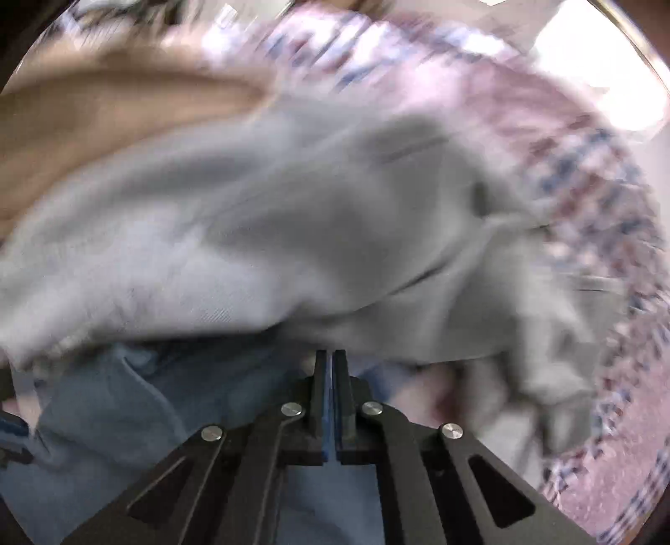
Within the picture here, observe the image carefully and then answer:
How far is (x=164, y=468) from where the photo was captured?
0.143 ft

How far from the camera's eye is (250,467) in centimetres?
4.8

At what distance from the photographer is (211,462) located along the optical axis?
5.0cm

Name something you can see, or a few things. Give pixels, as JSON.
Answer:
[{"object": "blue garment", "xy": [126, 398]}, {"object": "grey garment", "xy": [293, 218]}]

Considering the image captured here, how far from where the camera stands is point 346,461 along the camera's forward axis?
0.202 ft

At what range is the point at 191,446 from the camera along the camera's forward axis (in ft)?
0.179

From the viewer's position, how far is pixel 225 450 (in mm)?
57

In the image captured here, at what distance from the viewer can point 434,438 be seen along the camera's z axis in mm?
64

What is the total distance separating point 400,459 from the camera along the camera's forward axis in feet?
0.170
